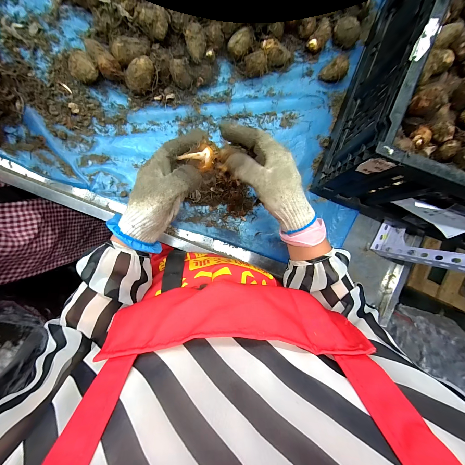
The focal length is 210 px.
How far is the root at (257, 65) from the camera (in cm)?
42.7
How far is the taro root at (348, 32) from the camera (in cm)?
44.4
